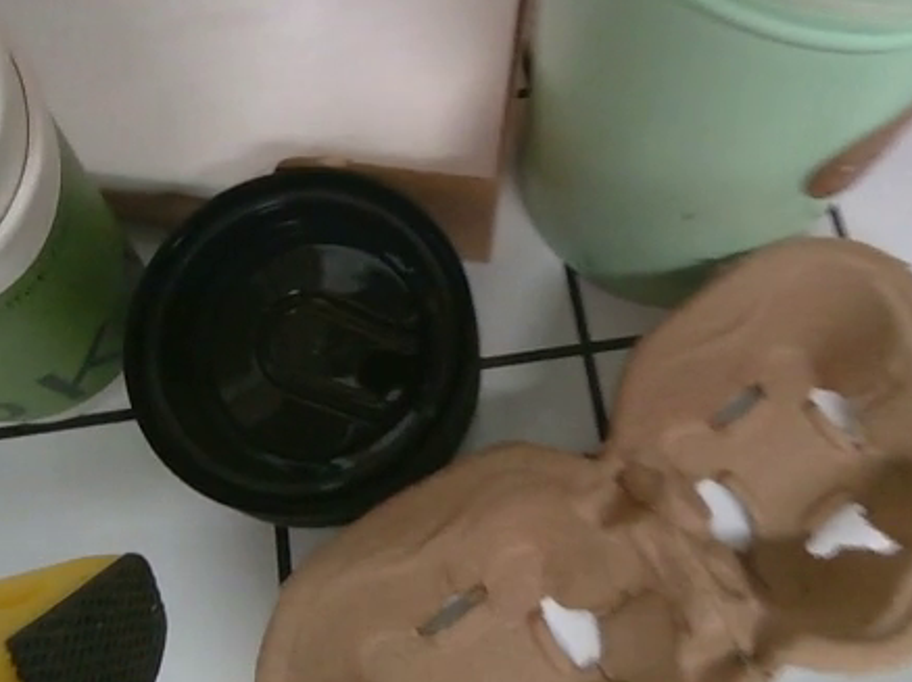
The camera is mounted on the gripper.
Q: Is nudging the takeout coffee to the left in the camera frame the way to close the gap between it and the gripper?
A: no
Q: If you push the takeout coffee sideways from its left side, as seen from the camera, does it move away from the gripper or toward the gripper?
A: toward the gripper
